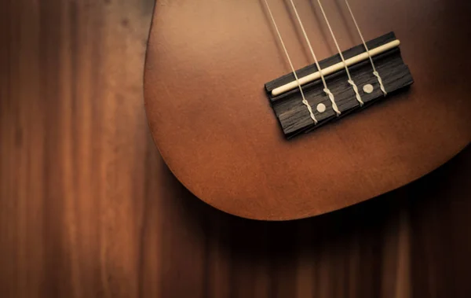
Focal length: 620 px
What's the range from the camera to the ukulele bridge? Around 0.309 metres.
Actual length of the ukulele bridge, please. close to 0.068 metres
